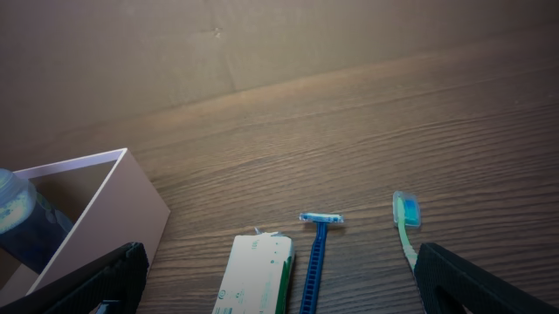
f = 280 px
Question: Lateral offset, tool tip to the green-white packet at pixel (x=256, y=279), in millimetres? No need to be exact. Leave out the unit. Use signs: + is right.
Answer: -18

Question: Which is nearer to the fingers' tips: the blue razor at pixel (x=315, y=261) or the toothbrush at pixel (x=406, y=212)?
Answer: blue razor

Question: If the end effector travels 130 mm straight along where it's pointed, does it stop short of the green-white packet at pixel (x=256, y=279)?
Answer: no

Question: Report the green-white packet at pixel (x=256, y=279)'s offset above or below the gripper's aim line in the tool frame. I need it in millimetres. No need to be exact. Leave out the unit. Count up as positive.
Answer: -118

